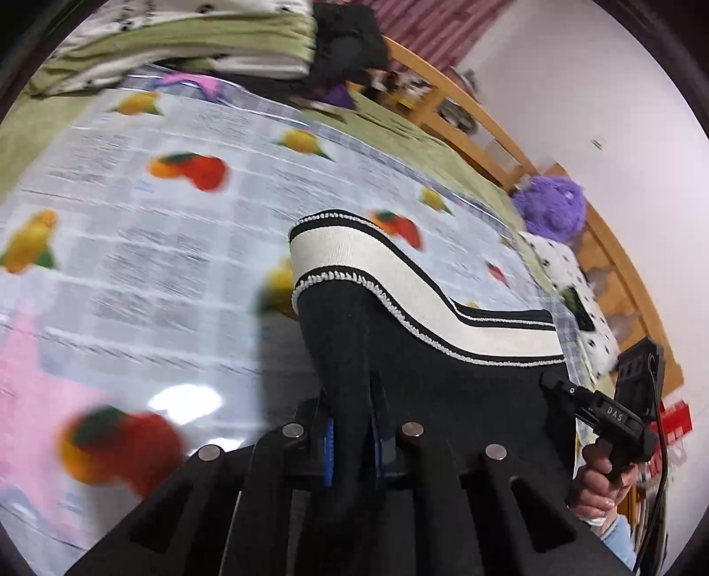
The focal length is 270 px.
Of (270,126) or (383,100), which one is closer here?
(270,126)

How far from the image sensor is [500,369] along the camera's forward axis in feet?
0.56

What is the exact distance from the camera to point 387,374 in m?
0.12

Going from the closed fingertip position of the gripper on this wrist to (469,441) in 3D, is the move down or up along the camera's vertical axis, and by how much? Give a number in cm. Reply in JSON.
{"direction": "down", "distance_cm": 4.4}

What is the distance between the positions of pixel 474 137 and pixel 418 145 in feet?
4.88

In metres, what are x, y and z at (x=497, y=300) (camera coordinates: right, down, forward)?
(0.241, -0.013, 0.399)

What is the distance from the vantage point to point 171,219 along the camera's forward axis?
0.17m

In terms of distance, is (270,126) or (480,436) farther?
(270,126)

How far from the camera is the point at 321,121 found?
0.42 metres

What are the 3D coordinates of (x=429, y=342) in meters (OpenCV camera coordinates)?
(0.043, 0.018, 0.142)

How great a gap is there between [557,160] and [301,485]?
1.79 meters

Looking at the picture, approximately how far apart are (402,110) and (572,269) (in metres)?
1.28

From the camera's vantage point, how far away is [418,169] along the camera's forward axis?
545 mm

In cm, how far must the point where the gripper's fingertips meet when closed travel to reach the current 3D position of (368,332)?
2.6

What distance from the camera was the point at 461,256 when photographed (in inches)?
15.40

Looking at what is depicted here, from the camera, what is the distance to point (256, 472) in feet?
0.20

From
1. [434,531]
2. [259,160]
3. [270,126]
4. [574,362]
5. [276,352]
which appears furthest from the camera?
[574,362]

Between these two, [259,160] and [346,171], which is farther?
[346,171]

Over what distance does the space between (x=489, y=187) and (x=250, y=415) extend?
1.24 m

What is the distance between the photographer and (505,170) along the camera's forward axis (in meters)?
1.11

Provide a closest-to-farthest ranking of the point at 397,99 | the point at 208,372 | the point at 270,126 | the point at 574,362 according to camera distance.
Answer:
the point at 208,372 < the point at 270,126 < the point at 574,362 < the point at 397,99

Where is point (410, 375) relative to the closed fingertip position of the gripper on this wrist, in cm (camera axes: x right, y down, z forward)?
(3.1, -0.1, 0.1)

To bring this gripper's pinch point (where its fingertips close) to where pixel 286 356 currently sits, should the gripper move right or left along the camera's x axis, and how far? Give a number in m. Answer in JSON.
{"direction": "left", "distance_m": 0.042}

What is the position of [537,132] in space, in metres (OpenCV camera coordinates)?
(1.183, -1.107, 1.144)

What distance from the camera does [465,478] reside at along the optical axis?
64mm

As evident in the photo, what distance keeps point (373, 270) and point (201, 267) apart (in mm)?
123

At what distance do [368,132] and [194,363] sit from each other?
599mm
